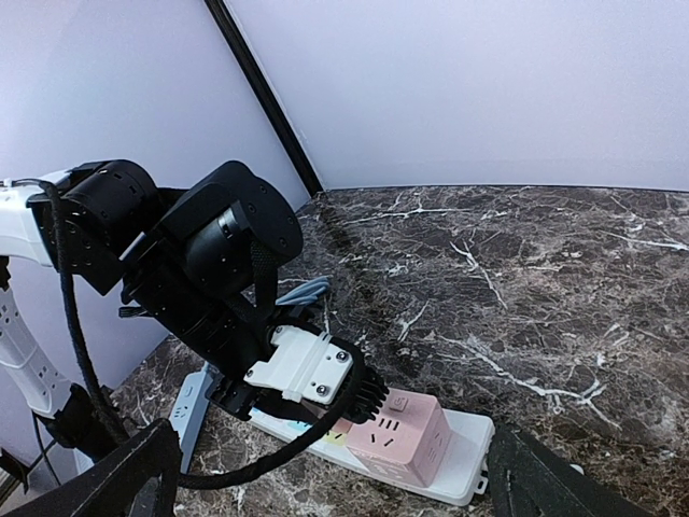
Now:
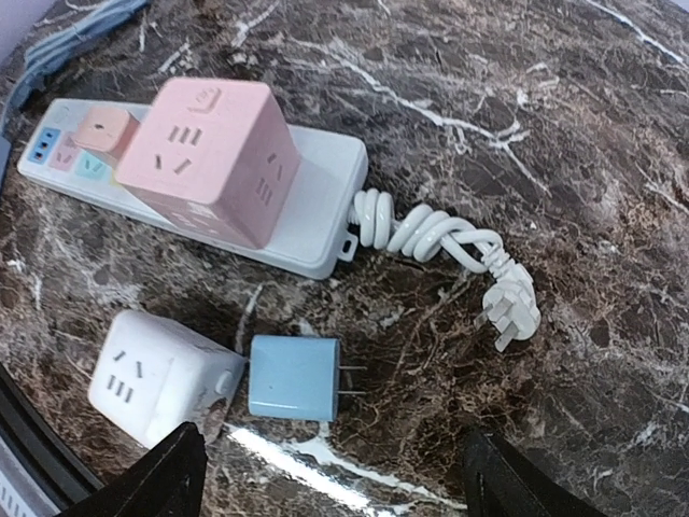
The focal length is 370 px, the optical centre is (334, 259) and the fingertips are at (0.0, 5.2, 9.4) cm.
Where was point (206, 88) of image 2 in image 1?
[400, 397]
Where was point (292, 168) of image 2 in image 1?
[447, 438]
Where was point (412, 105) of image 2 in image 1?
[524, 383]
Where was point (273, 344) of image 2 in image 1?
out of view
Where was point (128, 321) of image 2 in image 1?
out of view
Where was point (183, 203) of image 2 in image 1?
[387, 461]
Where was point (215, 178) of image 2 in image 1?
[408, 450]
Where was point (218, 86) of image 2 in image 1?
[406, 395]
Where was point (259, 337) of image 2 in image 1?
out of view
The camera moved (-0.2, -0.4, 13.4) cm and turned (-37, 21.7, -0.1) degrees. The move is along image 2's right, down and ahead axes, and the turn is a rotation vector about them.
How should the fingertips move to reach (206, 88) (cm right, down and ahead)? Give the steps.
In image 1: (400, 397)
Lens distortion: too large to triangulate
Estimated depth: about 14.4 cm
Right of the camera: about -5.7 cm
Down from the camera: about -7.5 cm
From the fingertips = (right, down, depth) - fingertips = (-5.7, -7.5, 14.4) - (0.0, 5.2, 9.4) = (-5.7, -12.7, 5.0) cm
If I closed now, would that point be between the fingertips? no
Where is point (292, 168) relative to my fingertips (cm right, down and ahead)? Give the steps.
In image 1: (447, 438)
Lens distortion: too large to triangulate
Estimated depth: about 18.7 cm
Right of the camera = (x - centre x) * depth / focal length = (292 - 334) * 18.7 / 370 = -2.1 cm
Down from the camera = (y - centre y) * depth / focal length = (168 - 259) * 18.7 / 370 = -4.6 cm
From the fingertips = (right, down, depth) - fingertips = (-2.1, -4.6, 18.7) - (0.0, 5.2, 9.4) = (-2.1, -9.8, 9.3) cm
If I closed now, would that point be between the fingertips? no
